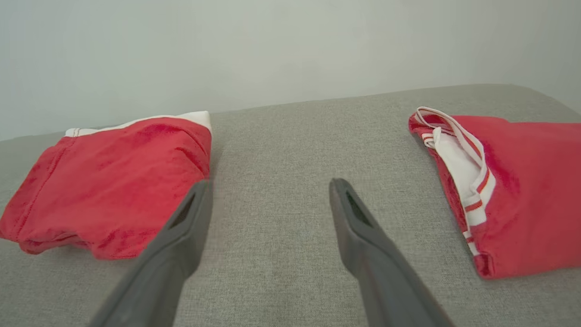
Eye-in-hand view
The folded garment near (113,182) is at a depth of 9.9 in.
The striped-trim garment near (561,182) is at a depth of 8.2 in.
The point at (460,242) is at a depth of 8.2 in.
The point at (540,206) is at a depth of 7.7 in.
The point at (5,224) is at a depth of 8.4 in.
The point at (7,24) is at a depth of 22.8 in.
